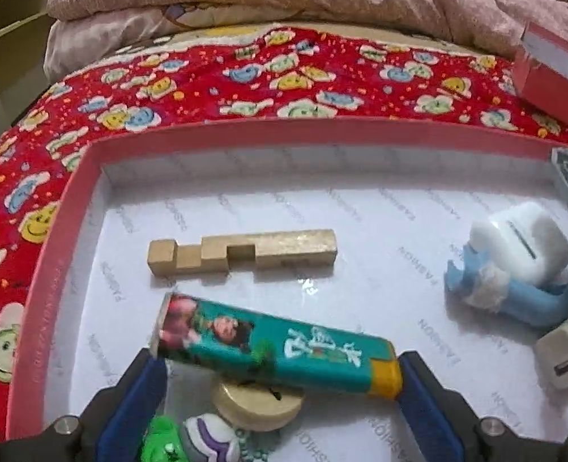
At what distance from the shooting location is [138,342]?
4.79 inches

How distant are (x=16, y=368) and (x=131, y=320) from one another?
53 mm

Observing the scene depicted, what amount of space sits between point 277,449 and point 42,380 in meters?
0.088

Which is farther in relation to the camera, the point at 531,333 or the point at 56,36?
the point at 56,36

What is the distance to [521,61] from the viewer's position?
0.297m

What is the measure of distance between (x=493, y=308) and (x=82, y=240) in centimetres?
17.8

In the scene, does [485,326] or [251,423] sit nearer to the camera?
[251,423]

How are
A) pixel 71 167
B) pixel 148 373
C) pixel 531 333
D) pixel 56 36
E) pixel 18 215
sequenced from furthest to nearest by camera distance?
pixel 56 36 > pixel 71 167 > pixel 18 215 > pixel 531 333 > pixel 148 373

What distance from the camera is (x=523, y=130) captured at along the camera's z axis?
25.5 cm

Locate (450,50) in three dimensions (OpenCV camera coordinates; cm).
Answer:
(27.9, -31.1, 48.2)

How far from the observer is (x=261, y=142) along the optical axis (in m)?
0.160

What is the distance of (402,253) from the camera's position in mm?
148

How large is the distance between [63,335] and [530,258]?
0.196m

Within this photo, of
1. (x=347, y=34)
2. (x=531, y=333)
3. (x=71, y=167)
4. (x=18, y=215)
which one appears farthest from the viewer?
(x=347, y=34)

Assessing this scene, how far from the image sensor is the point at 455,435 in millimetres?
67

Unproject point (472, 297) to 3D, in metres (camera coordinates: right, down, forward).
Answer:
(0.074, 0.024, 0.120)

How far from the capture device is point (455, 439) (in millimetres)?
65

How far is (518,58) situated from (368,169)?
333 mm

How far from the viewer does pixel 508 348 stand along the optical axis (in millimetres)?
120

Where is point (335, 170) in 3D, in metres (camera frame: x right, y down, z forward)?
(0.026, -0.030, 0.171)

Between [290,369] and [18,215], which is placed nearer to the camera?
[290,369]

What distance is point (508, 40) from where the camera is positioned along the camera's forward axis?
0.467 m

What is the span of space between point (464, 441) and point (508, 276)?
0.262 feet
